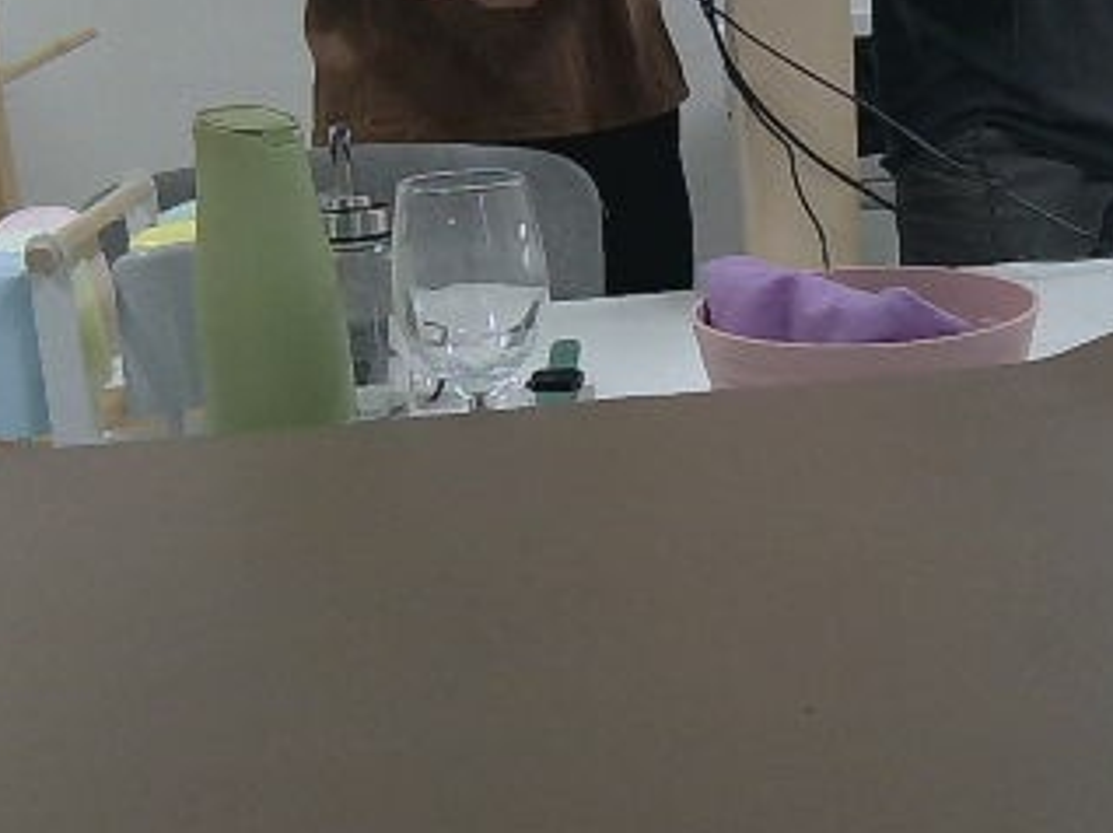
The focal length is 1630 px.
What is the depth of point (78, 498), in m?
0.634
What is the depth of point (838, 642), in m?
0.477
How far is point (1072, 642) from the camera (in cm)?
47.0
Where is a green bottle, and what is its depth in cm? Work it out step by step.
Pixel: (267, 267)
Endpoints: (199, 274), (334, 259)
Size in pixels = sqrt((334 - 199)^2 + (274 - 259)^2) = 136 px
Real size: about 6.1 cm
Distance from the camera = focal length * real size / size in pixels = 1630 * 6.1 / 136 = 73.1 cm
